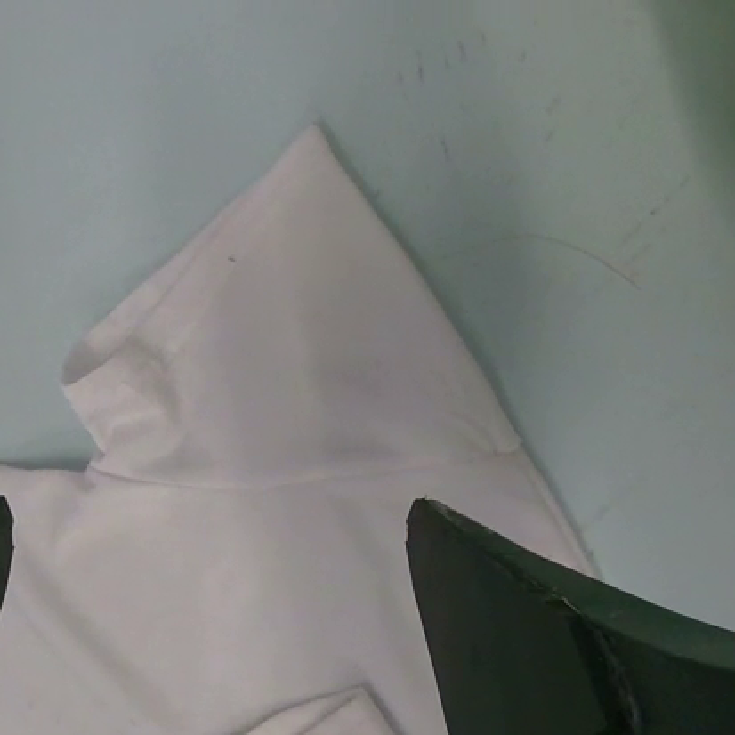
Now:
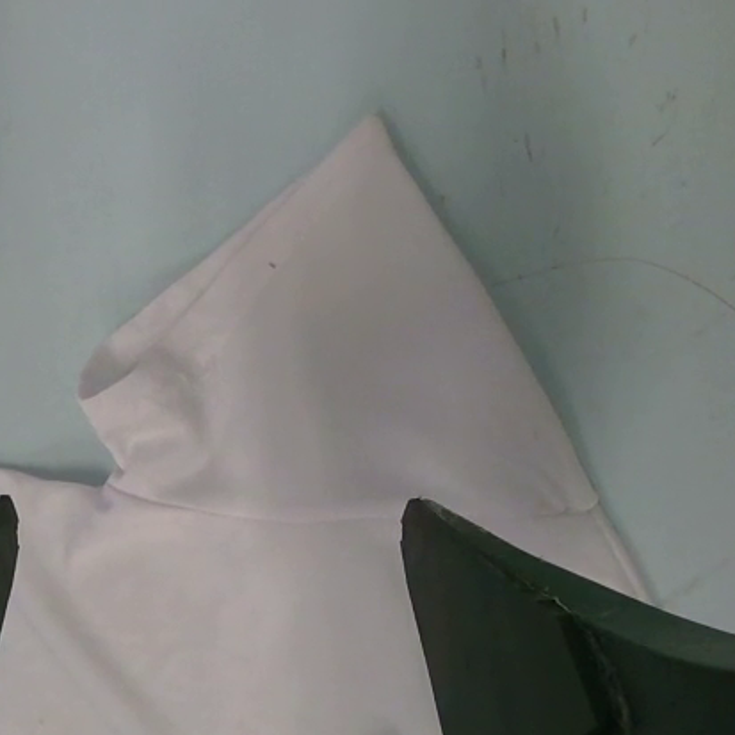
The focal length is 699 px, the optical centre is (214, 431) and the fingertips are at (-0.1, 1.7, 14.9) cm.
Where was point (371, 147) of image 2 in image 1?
[314, 152]
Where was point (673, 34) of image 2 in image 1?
[554, 51]
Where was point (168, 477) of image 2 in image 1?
[146, 456]
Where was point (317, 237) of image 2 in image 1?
[271, 232]
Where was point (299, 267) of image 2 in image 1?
[257, 260]
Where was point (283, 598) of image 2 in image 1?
[256, 560]
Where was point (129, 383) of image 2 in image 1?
[107, 370]
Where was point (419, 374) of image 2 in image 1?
[365, 346]
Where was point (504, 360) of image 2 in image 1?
[435, 327]
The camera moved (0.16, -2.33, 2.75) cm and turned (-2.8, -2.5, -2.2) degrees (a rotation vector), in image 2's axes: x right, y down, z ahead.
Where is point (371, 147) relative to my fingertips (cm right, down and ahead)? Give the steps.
Same point in image 1: (314, 152)
Lens distortion: small
Without the rotation = (314, 152) rotated by (2.8, 2.5, 2.2) degrees = (359, 114)
Parallax in y = 114 − 147 = -33 px
Pixels from centre = 114 − 431 = -317 px
Depth = (focal length × move down − pixels from centre × move ahead) / parallax = (699 × (-2.33) − (-317) × 2.75) / (-33) = (-1628.67 − (-871.75)) / (-33) = -756.92 / (-33) = 22.9 cm
Right of the camera = (x − centre x) × depth / focal length = (371 − 214) × 22.9 / 699 = 5.1 cm
Down from the camera = (y − centre y) × depth / focal length = (147 − 431) × 22.9 / 699 = -9.3 cm
Offset = (right, down, depth) − fingertips = (5.1, -9.3, 22.9) − (-0.1, 1.7, 14.9) = (5.2, -11.0, 8.0) cm
Between the fingers? no
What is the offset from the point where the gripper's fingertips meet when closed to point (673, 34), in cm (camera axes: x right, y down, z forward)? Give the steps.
Same point in image 1: (554, 51)
Lens distortion: small
Without the rotation = (554, 51) rotated by (2.8, 2.5, 2.2) degrees = (619, 11)
Parallax in x = 619 − 673 = -54 px
Pixels from centre = 619 − 214 = 405 px
Depth = (focal length × move right − pixels from centre × move ahead) / parallax = (699 × 0.16 − 405 × 2.75) / (-54) = (111.84 − 1113.75) / (-54) = -1001.91 / (-54) = 18.6 cm
Right of the camera ≈ 12.4 cm
Down from the camera ≈ -10.8 cm
Offset = (right, down, depth) − fingertips = (12.4, -10.8, 18.6) − (-0.1, 1.7, 14.9) = (12.5, -12.5, 3.7) cm
Between the fingers? no
